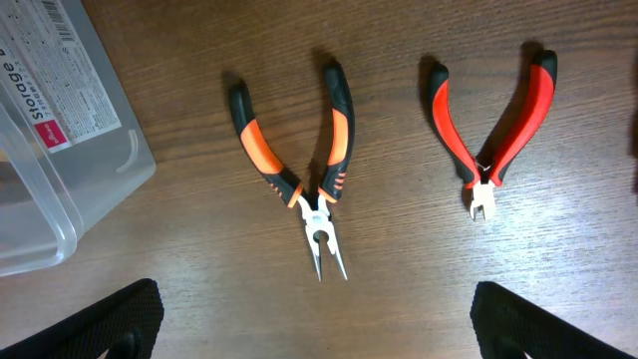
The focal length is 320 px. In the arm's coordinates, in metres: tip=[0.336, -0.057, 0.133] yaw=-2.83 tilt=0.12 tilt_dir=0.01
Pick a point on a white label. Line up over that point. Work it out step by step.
White label: at (41, 43)
Going straight down, the gripper lands at: (338, 158)
Gap right in the image: about -0.157 m
Gap up in the image: about 0.068 m
Image right, in the arm's axes = (cos(yaw), sin(yaw)) = (cos(-2.83), sin(-2.83)) = (-0.952, -0.307)
Image up, in the arm's axes = (-sin(yaw), cos(yaw)) = (0.307, -0.952)
Move = gap right * image right + gap up * image up = -0.157 * (-0.952, -0.307) + 0.068 * (0.307, -0.952) = (0.170, -0.017) m
Goal = tip + move = (0.336, -0.057) + (0.170, -0.017) = (0.506, -0.074) m
Length of the move = sqrt(0.170^2 + (-0.017)^2) = 0.171 m
Lined up before the move (within 0.02 m)? 0.171 >= 0.02, so no
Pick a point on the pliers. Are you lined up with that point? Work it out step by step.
Pliers: at (282, 179)
Going straight down, the gripper lands at: (338, 158)
Gap right in the image: about -0.038 m
Gap up in the image: about -0.018 m
Image right, in the arm's axes = (cos(yaw), sin(yaw)) = (cos(-2.83), sin(-2.83)) = (-0.952, -0.307)
Image up, in the arm's axes = (-sin(yaw), cos(yaw)) = (0.307, -0.952)
Move = gap right * image right + gap up * image up = -0.038 * (-0.952, -0.307) + (-0.018) * (0.307, -0.952) = (0.031, 0.029) m
Goal = tip + move = (0.336, -0.057) + (0.031, 0.029) = (0.367, -0.028) m
Length of the move = sqrt(0.031^2 + 0.029^2) = 0.042 m
Lined up (within 0.02 m)? 0.042 >= 0.02, so no
